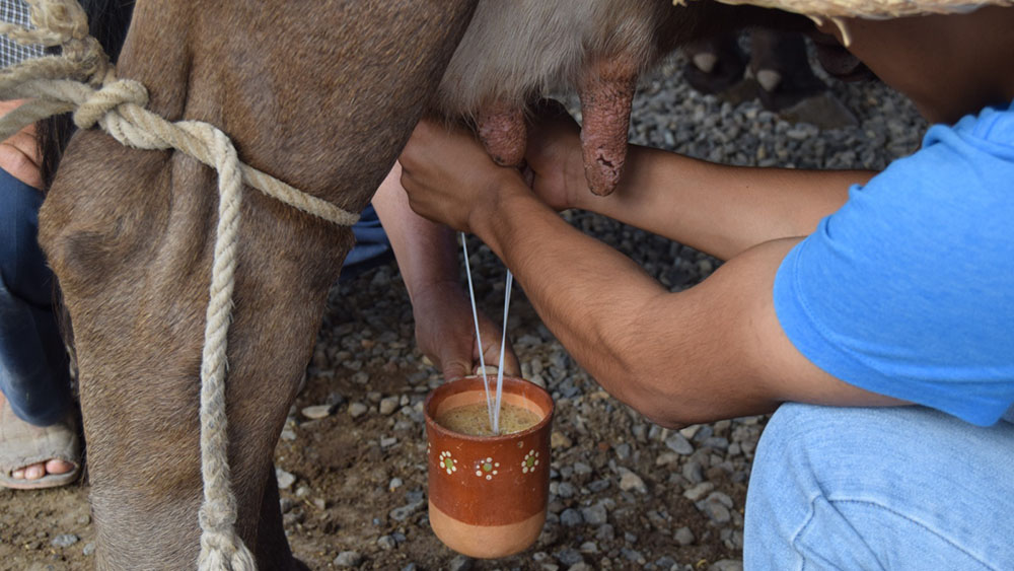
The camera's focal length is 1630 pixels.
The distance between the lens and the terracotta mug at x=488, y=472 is 1241 mm.
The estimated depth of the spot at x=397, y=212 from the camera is 1622 mm.
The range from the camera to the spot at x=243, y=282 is 1068 mm.
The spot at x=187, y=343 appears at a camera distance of 1066 mm.
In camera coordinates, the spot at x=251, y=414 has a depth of 1091 mm.
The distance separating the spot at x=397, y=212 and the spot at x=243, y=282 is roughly 563 mm.
